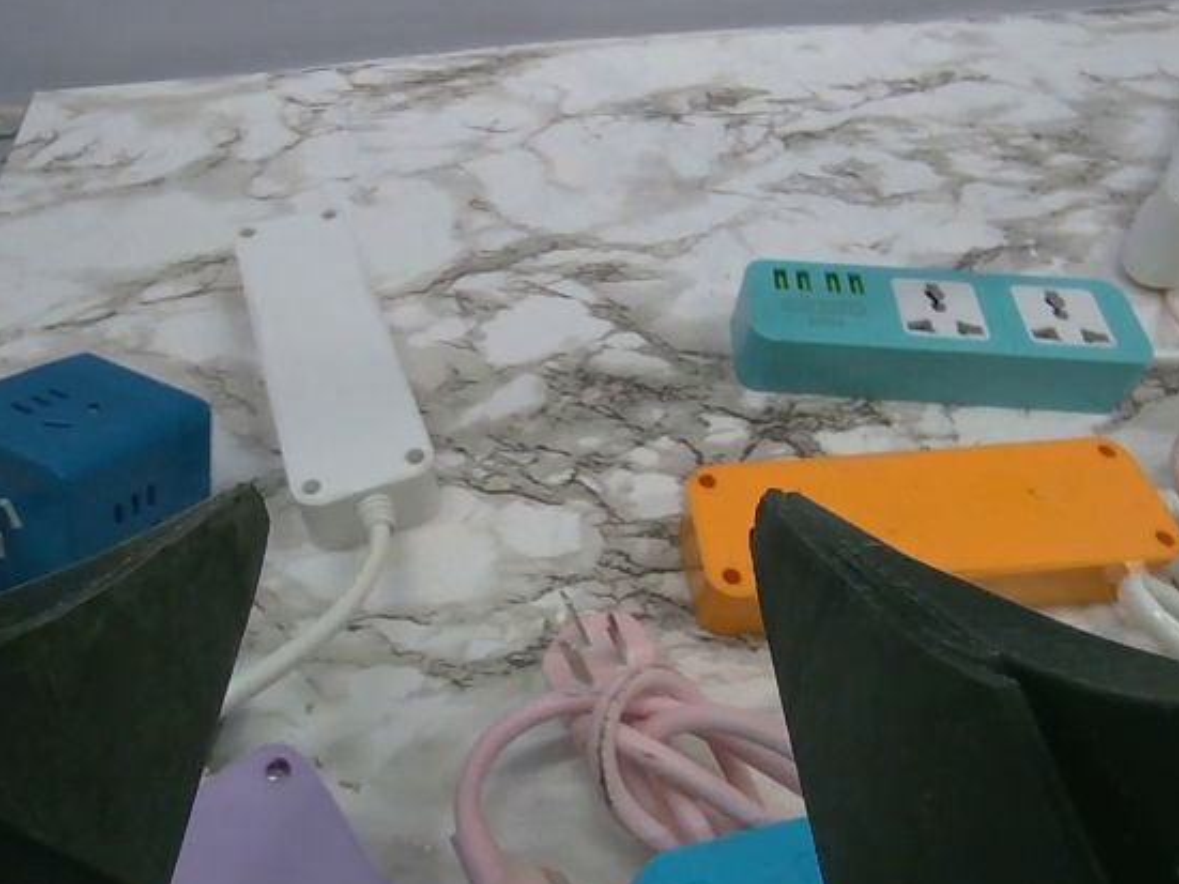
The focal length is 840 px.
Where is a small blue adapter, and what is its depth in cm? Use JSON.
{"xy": [54, 463], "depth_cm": 23.2}
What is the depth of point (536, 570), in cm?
29.6
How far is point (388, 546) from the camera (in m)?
0.273
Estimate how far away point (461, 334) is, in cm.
37.1
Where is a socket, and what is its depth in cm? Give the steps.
Pixel: (837, 330)
Edge pixels: (938, 401), (946, 270)
Span in pixels = √((946 - 938)² + (401 - 270)²) = 131 px
Physical span ≈ 5.6 cm
Distance from the camera = focal length × physical span / span in pixels = 840 × 5.6 / 131 = 35.9 cm
